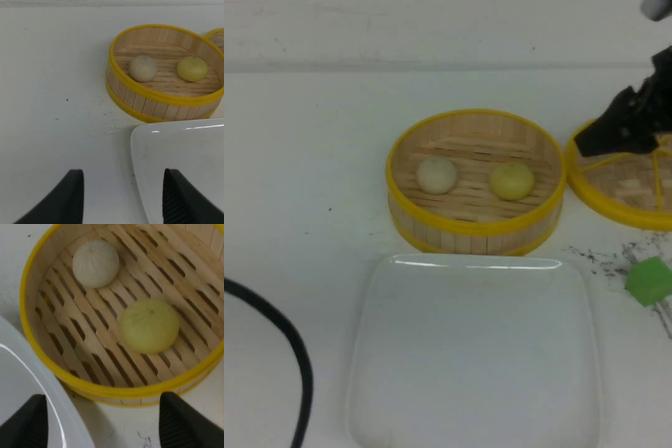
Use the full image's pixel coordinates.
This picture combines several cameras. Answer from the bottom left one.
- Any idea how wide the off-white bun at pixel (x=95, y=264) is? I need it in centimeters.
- The off-white bun at pixel (x=95, y=264) has a width of 5.2 centimeters.
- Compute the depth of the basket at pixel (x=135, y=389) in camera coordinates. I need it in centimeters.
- The estimated depth of the basket at pixel (x=135, y=389) from the camera is 23.6 centimeters.
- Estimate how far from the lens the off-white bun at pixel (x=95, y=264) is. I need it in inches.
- Relative to the camera, the off-white bun at pixel (x=95, y=264) sits at a depth of 11.9 inches.
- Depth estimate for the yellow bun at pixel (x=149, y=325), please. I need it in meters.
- Looking through the camera, the yellow bun at pixel (x=149, y=325) is about 0.263 meters away.
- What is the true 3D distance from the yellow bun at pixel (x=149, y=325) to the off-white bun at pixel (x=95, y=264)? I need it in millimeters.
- The 3D distance between the yellow bun at pixel (x=149, y=325) and the off-white bun at pixel (x=95, y=264) comes to 92 millimeters.
